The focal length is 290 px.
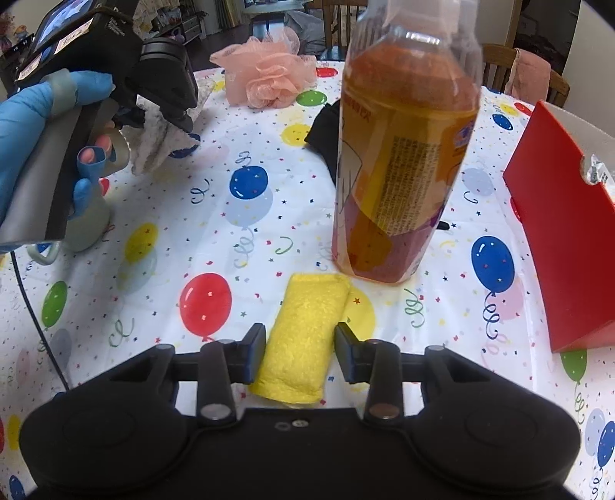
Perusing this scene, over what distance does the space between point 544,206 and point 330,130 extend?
0.219 meters

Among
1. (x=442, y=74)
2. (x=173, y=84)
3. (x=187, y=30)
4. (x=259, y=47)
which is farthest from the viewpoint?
(x=187, y=30)

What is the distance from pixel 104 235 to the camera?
246 millimetres

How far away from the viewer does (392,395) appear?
0.062 meters

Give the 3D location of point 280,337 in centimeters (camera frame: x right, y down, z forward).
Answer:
(-1.2, 3.9, 14.6)

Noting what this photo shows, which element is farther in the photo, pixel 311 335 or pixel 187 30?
pixel 187 30

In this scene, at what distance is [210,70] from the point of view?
1.460 feet

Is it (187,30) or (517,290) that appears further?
(187,30)

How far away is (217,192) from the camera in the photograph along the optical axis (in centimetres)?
26.0

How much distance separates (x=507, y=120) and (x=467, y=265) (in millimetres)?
317

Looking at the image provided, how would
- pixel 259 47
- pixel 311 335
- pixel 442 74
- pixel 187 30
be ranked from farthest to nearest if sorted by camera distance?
pixel 187 30, pixel 259 47, pixel 311 335, pixel 442 74

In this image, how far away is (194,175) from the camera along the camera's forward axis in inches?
10.84

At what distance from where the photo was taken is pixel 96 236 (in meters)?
0.235

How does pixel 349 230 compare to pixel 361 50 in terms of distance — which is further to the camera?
pixel 349 230

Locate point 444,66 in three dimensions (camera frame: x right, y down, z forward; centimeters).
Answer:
(5.3, -7.3, 7.8)

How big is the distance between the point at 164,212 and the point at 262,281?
129 millimetres

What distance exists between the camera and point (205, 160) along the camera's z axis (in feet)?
0.942

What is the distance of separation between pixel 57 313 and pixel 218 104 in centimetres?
34.1

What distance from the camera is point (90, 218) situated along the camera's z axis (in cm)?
21.7

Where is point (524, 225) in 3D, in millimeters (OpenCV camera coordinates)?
(219, -37, 219)

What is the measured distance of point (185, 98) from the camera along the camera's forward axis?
0.188 metres

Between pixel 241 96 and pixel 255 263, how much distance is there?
10.03 inches

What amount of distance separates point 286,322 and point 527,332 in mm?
189
